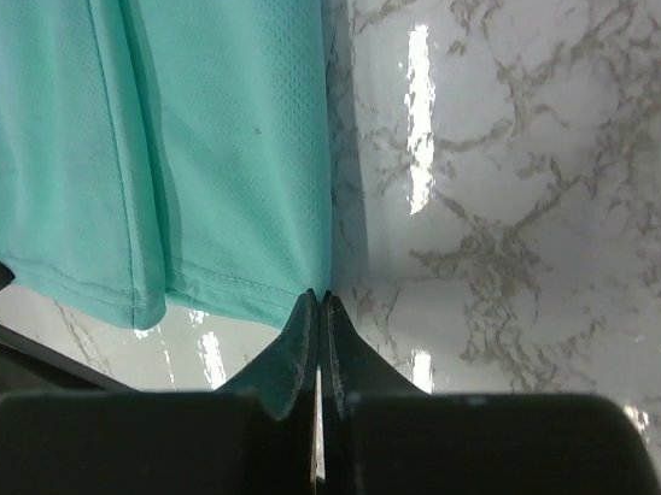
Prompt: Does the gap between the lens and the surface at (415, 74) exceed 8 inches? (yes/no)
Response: no

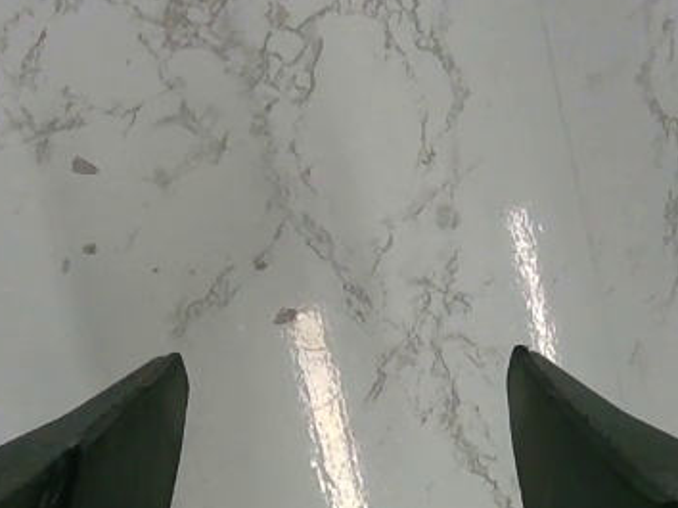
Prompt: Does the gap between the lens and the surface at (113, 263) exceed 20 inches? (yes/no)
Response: no

